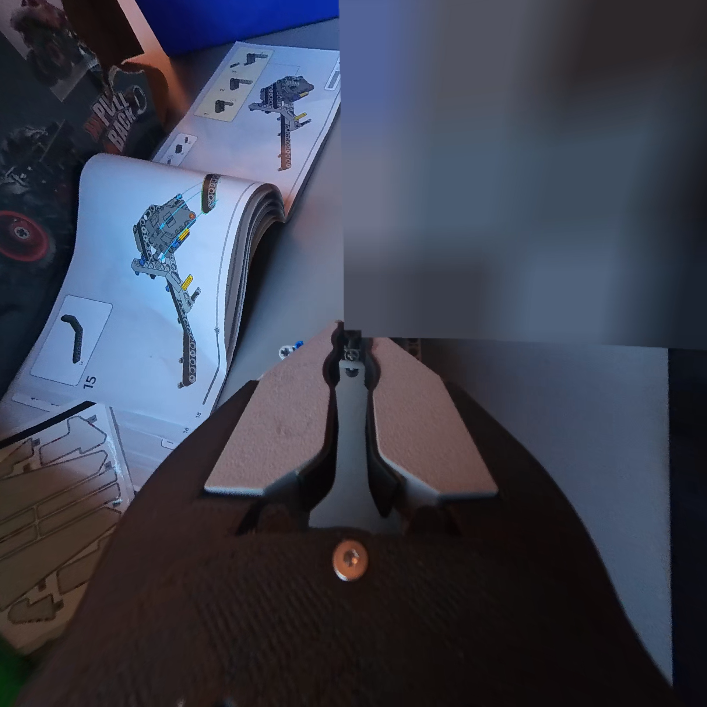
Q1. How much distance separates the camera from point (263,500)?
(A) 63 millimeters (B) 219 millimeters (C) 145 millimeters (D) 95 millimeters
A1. A

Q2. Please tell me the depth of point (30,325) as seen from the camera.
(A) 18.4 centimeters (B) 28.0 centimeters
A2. A

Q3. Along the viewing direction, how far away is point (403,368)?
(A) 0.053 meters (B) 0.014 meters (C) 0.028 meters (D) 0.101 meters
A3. D

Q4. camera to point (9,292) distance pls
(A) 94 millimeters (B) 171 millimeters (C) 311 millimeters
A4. B

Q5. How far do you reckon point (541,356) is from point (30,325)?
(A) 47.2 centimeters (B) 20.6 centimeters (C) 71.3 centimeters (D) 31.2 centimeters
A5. D

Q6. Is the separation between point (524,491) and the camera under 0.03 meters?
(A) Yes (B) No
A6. B

